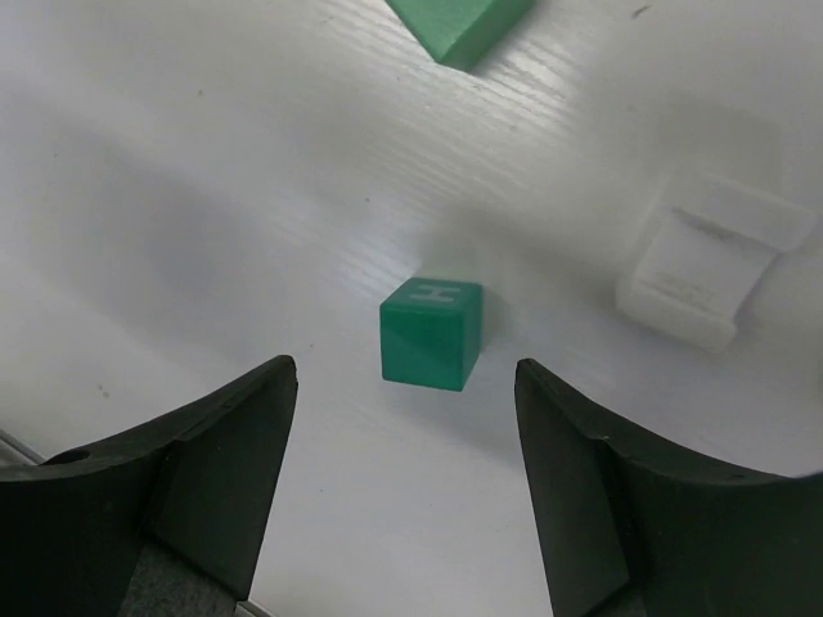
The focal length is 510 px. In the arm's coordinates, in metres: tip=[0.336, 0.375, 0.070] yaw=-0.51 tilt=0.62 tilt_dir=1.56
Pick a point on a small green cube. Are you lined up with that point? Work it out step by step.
Small green cube: at (430, 318)
Spot straight below the gripper: (426, 343)
Error right in the picture ≈ 0.002 m
Error up in the picture ≈ 0.009 m
Picture right, in the arm's axes = (cos(yaw), sin(yaw)) = (cos(-0.51), sin(-0.51)) = (0.873, -0.488)
Picture up, in the arm's axes = (-sin(yaw), cos(yaw)) = (0.488, 0.873)
Move = error right * picture right + error up * picture up = 0.002 * (0.873, -0.488) + 0.009 * (0.488, 0.873) = (0.006, 0.007) m
New position = tip + move = (0.336, 0.375) + (0.006, 0.007) = (0.342, 0.382) m
Distance to move = sqrt(0.006^2 + 0.007^2) = 0.009 m
Lined up (within 0.02 m)? 0.009 < 0.02, so yes
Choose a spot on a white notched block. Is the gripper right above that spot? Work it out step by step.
White notched block: at (713, 238)
Spot straight below the gripper: (426, 343)
Error right in the picture ≈ 0.081 m
Error up in the picture ≈ 0.038 m
Picture right, in the arm's axes = (cos(yaw), sin(yaw)) = (cos(-0.51), sin(-0.51)) = (0.873, -0.488)
Picture up, in the arm's axes = (-sin(yaw), cos(yaw)) = (0.488, 0.873)
Move = error right * picture right + error up * picture up = 0.081 * (0.873, -0.488) + 0.038 * (0.488, 0.873) = (0.089, -0.006) m
New position = tip + move = (0.336, 0.375) + (0.089, -0.006) = (0.425, 0.369) m
Distance to move = sqrt(0.089^2 + (-0.006)^2) = 0.089 m
Lined up (within 0.02 m)? 0.089 >= 0.02, so no
